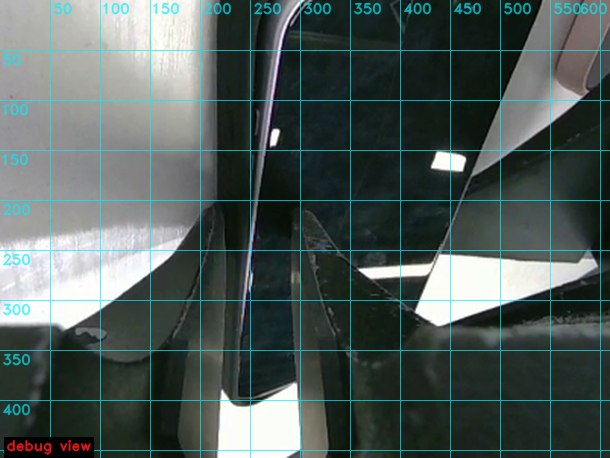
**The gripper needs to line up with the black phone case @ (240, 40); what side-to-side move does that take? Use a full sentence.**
Laterally, the black phone case @ (240, 40) lies away from the gripper tips by 4 millimeters left.

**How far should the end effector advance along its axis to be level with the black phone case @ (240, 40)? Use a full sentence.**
Projected onto the approach axis, the distance from the fingertips to the black phone case @ (240, 40) comes to 12 millimeters.

